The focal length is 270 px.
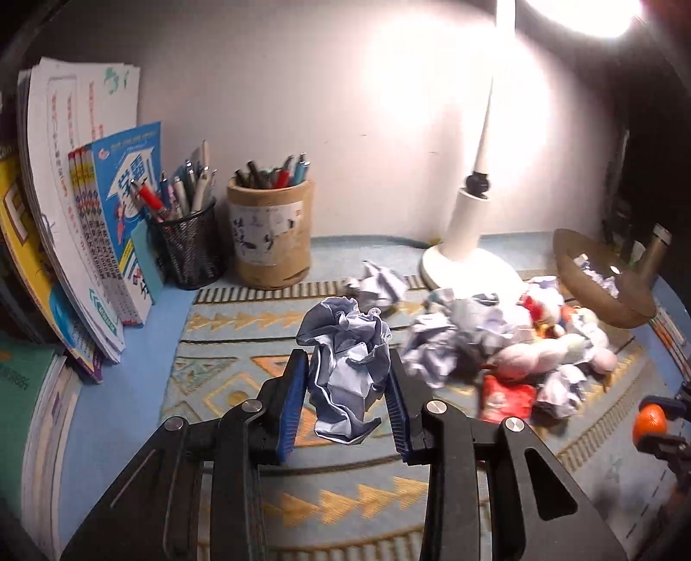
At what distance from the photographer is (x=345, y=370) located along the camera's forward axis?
0.335ft

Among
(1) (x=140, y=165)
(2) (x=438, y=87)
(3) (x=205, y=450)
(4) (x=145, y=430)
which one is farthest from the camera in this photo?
(2) (x=438, y=87)

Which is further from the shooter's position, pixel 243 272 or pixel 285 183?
pixel 243 272

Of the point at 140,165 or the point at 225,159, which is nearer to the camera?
the point at 140,165

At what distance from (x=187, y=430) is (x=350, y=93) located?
0.356 meters

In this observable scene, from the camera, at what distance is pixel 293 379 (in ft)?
0.310

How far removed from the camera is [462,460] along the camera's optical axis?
0.172 feet

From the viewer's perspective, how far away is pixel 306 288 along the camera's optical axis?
12.42 inches

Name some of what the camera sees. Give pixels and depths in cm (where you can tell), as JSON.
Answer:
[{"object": "white desk lamp", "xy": [467, 229], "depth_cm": 32.0}, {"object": "tilted brown bowl", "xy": [605, 281]}, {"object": "patterned mat", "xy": [242, 371], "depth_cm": 21.8}]

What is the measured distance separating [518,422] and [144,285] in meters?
0.349

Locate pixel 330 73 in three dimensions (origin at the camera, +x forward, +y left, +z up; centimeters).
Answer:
(24.5, 1.5, 26.2)

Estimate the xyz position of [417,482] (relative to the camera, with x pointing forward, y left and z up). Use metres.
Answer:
(0.148, -0.054, -0.140)

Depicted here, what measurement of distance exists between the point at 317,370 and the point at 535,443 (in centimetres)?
8.5

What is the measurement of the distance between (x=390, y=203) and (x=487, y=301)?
214 millimetres

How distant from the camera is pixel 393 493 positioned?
143 mm

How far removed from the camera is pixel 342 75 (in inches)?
9.81

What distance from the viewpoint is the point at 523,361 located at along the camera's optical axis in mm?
180

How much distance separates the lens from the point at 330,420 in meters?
0.098
